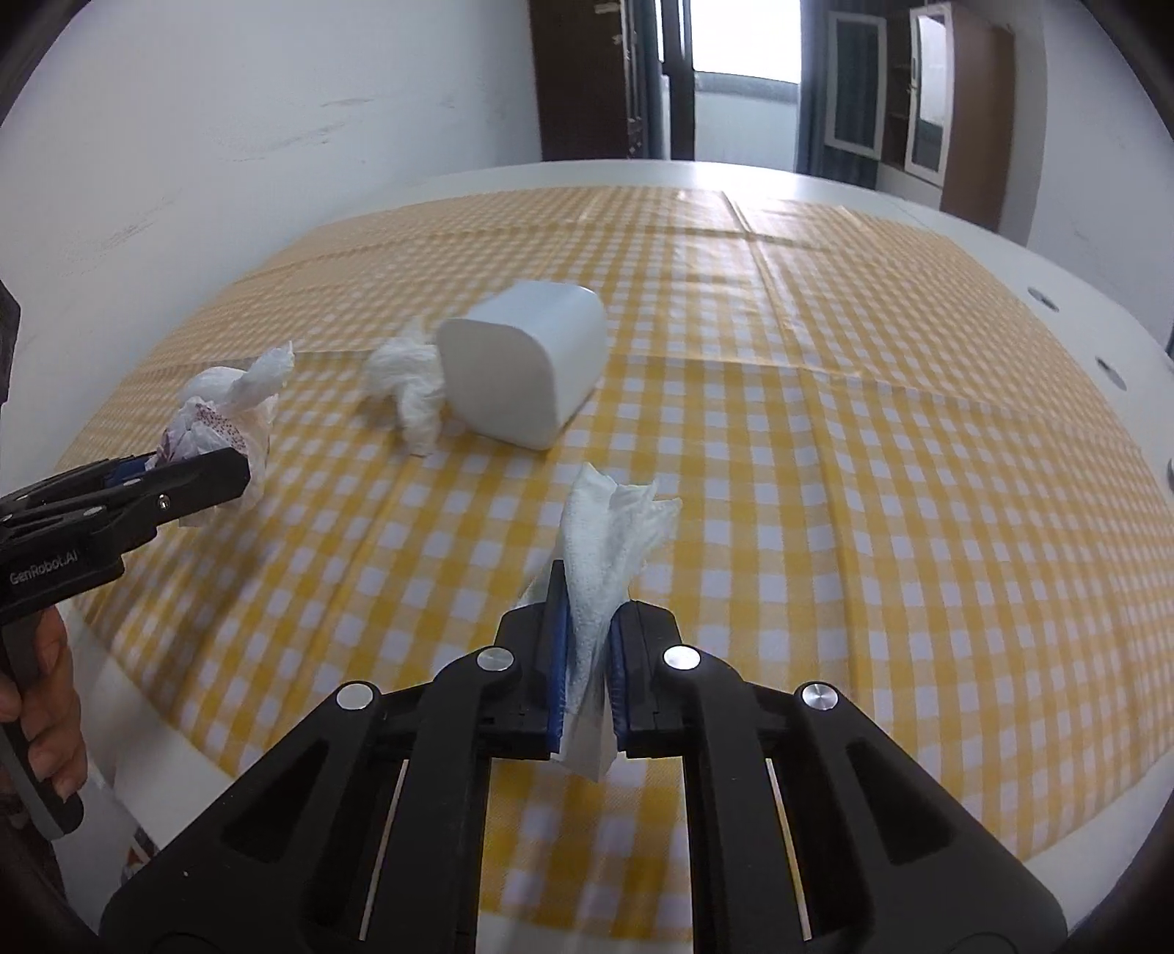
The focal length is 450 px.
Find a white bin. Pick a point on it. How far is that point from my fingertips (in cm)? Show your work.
Where the fingertips would meet: pixel (589, 594), depth: about 12.9 cm
White bin: pixel (524, 363), depth: about 19.1 cm
Ahead = object depth - fingertip depth = 19.1 - 12.9 = 6.2 cm
Right of the fingertips: about -2.7 cm
Down from the fingertips: about -8.2 cm
Straight-line distance = sqrt(ahead^2 + right^2 + down^2) = sqrt(6.2^2 + (-2.7)^2 + (-8.2)^2) = 10.6 cm
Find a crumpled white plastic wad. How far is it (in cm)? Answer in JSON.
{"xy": [407, 389], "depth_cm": 21.5}
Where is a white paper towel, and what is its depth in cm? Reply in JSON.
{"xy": [609, 543], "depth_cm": 11.9}
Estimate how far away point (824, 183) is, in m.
0.737
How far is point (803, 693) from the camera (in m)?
0.067
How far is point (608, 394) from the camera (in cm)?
23.7
